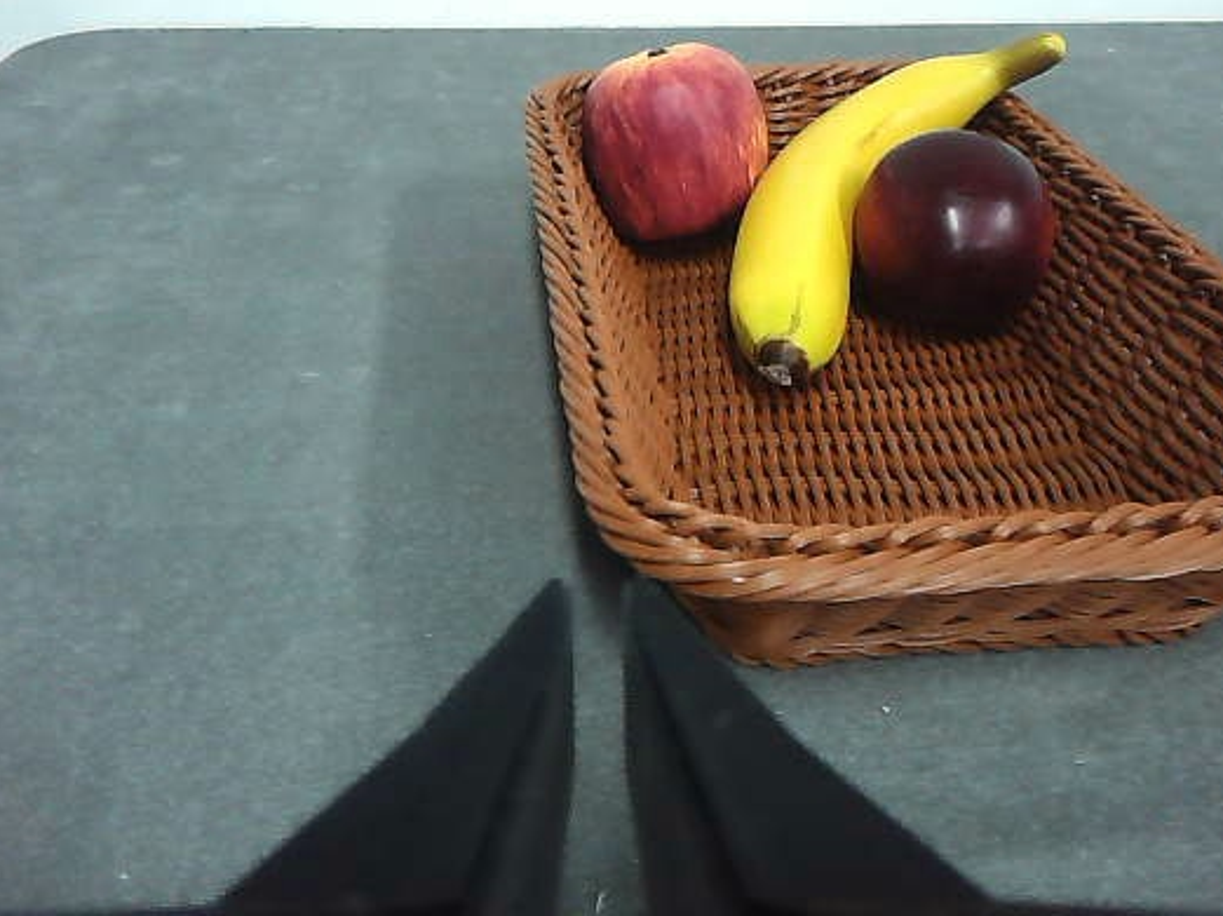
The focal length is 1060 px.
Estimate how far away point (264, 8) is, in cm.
68.9
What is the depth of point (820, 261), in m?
0.343
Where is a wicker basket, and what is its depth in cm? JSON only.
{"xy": [1085, 475], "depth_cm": 31.3}
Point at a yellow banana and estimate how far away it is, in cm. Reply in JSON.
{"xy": [794, 252], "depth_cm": 34.4}
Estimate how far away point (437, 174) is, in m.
0.506
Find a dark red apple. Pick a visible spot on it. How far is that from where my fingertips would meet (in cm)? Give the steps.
Where the fingertips would meet: at (608, 609), depth ~ 12.3 cm
Dark red apple: at (672, 116), depth ~ 38.3 cm
Forward = object depth - fingertip depth = 38.3 - 12.3 = 26.0 cm
Right of the fingertips ~ 2.5 cm
Down from the fingertips ~ -11.5 cm
Distance = sqrt(forward**2 + right**2 + down**2) = sqrt(26.0**2 + 2.5**2 + (-11.5)**2) = 28.5 cm
